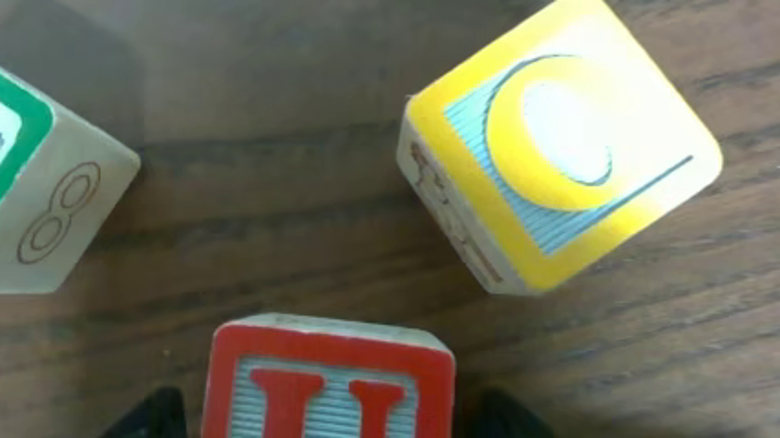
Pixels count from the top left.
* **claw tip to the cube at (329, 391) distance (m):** 0.020
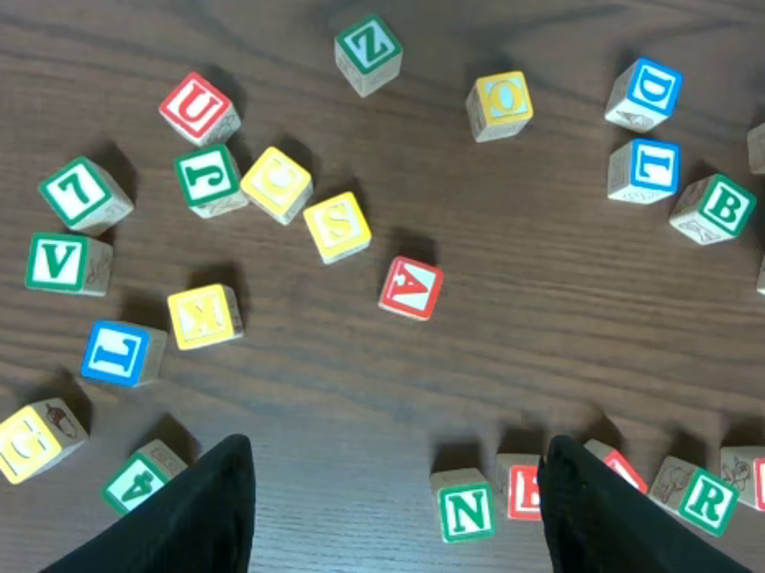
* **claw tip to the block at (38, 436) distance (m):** 0.261
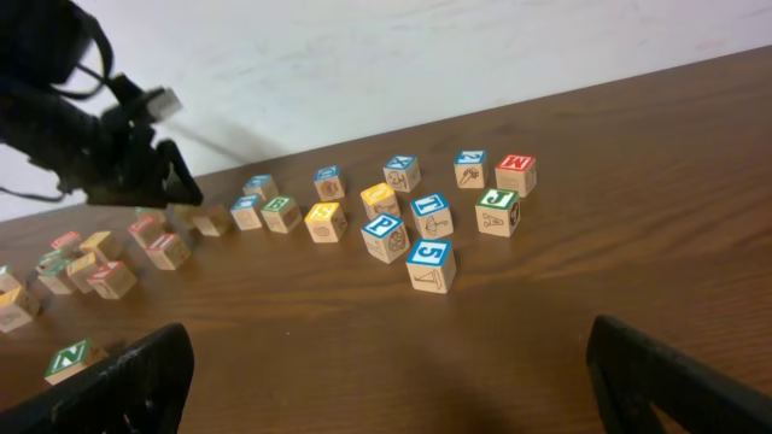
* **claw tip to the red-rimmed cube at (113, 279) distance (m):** 0.431
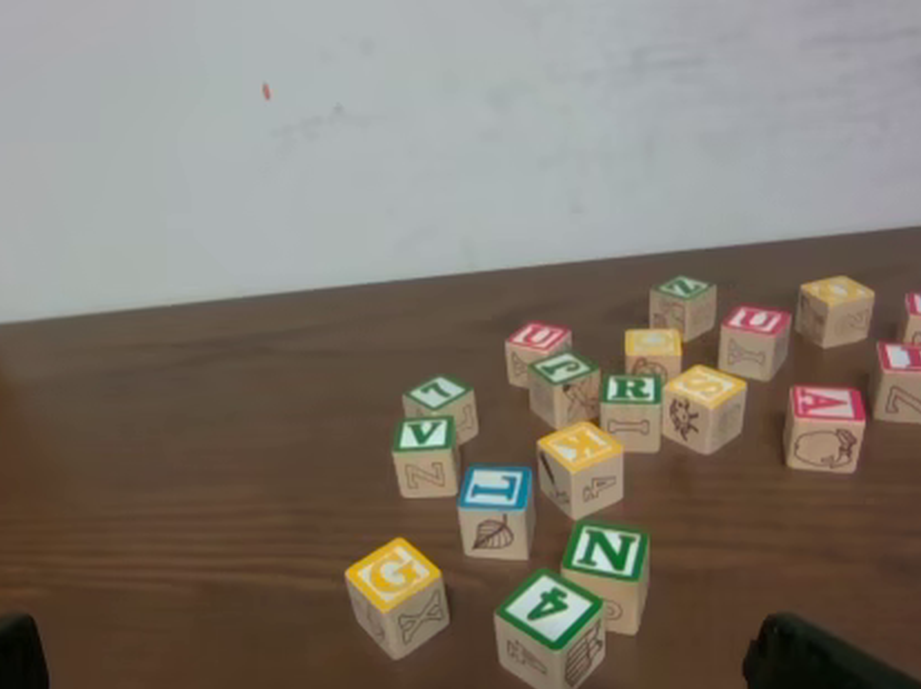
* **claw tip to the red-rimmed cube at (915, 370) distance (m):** 0.362
